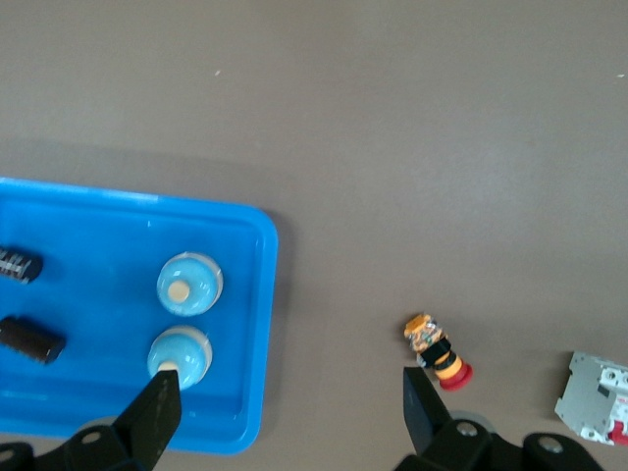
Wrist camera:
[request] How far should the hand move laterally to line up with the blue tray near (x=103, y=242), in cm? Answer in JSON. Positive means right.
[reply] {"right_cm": -21.1}
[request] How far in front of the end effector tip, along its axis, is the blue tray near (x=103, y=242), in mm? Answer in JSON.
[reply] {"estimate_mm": 240}
